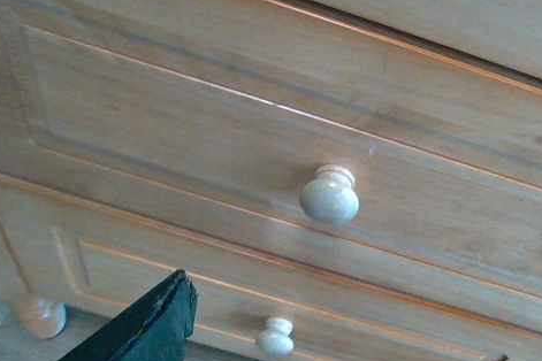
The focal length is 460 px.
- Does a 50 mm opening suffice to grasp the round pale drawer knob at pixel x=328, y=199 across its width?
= yes
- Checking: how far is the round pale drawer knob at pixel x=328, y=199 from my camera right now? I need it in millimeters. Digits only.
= 188
